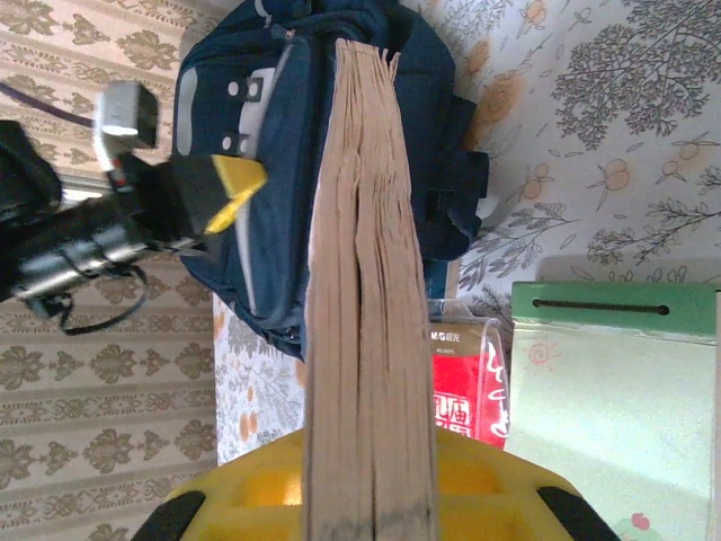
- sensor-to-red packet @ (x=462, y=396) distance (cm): 26
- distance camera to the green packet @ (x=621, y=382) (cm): 19
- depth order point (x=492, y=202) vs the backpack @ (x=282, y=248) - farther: backpack @ (x=282, y=248)
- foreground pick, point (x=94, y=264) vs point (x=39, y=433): point (x=94, y=264)
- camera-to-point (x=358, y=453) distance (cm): 6
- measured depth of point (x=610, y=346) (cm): 19
